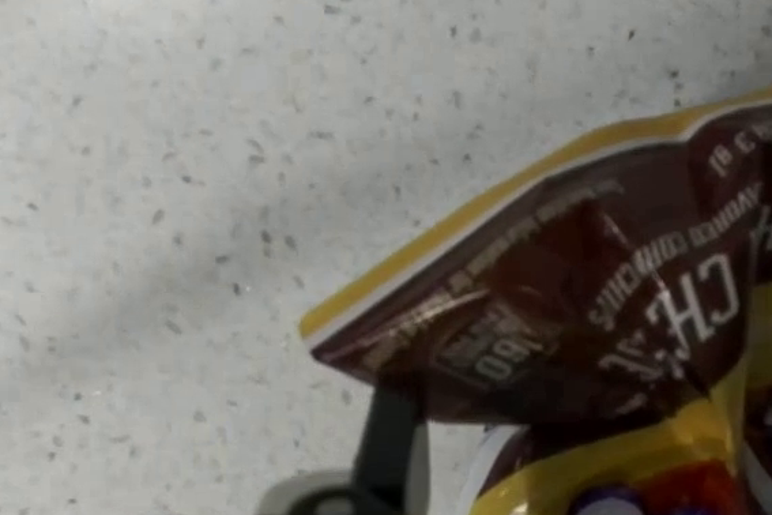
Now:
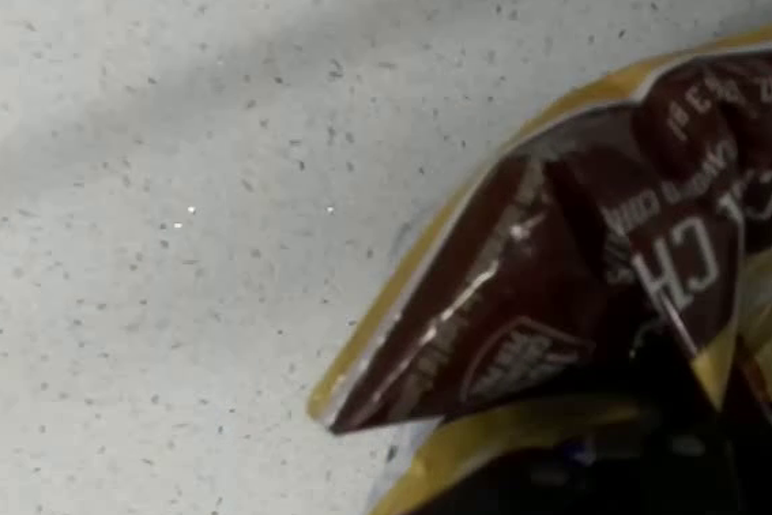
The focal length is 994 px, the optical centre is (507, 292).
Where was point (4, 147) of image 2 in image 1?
out of view
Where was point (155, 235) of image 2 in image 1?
[71, 409]
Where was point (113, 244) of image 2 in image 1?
[23, 428]
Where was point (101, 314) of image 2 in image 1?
out of view
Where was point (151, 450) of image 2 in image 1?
out of view
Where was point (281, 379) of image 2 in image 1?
out of view
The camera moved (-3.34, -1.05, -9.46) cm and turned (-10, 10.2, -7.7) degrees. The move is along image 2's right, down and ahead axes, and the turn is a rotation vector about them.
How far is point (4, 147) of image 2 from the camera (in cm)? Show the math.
In image 1: out of view, so can't triangulate
Depth by eye ≈ 28.9 cm
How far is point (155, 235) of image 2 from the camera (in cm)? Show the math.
In image 1: (71, 409)
Lens distortion: small
With the camera's turn undone = (71, 409) rotated by (10, -10.2, 7.7) degrees = (-162, 160)
Shift in x = -162 − 155 = -317 px
Pixels from centre = -162 − 507 = -669 px
Depth = (focal length × move right − pixels from centre × move ahead) / shift = (994 × (-3.34) − (-669) × (-9.46)) / (-317) = (-3319.96 − 6328.74) / (-317) = -9648.7 / (-317) = 30.4 cm
